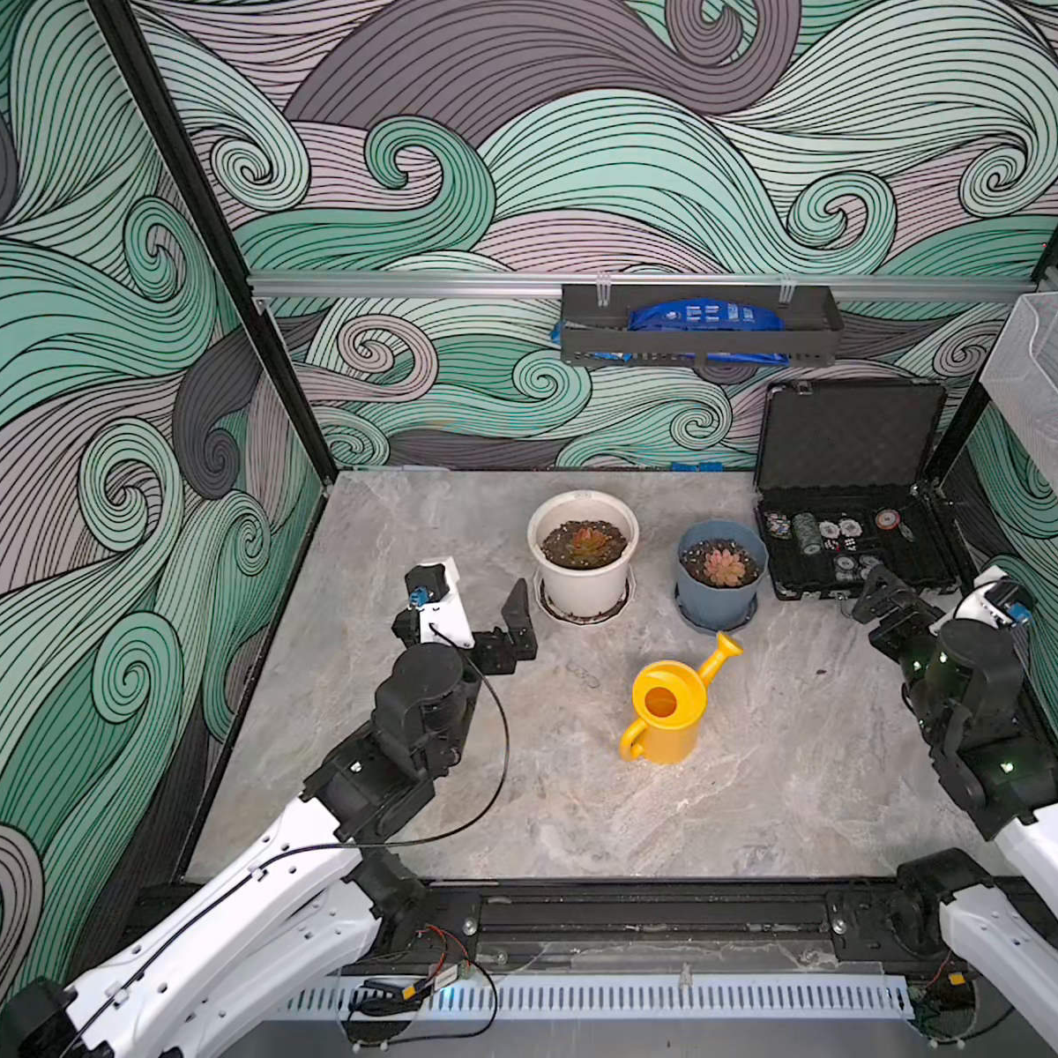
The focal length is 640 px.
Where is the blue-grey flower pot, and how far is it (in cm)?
(722, 609), 96.8 cm
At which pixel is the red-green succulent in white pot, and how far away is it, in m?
(577, 544), 0.979 m
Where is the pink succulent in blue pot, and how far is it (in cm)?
(723, 568), 95.8 cm
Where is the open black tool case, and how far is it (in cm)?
(843, 465), 112.3 cm
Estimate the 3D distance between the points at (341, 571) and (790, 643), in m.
0.747
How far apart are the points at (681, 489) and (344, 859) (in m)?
0.854
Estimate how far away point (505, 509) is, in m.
1.172
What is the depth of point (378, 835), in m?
0.523
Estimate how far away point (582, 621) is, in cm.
102.1
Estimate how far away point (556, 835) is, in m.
0.816
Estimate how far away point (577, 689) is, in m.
0.944
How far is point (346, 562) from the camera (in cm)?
109.3
